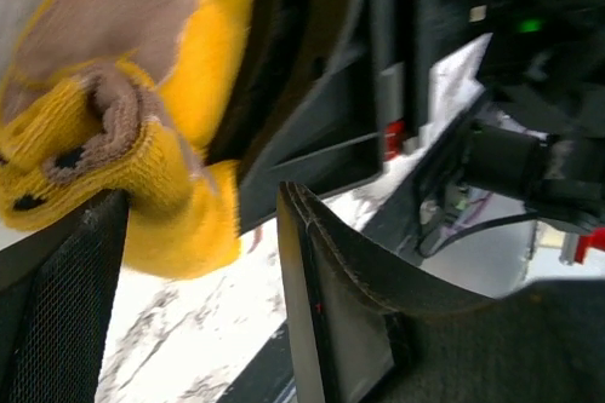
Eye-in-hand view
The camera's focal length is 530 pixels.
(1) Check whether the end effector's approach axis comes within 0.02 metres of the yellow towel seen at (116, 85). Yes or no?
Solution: no
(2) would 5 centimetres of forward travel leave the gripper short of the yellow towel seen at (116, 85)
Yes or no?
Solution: no
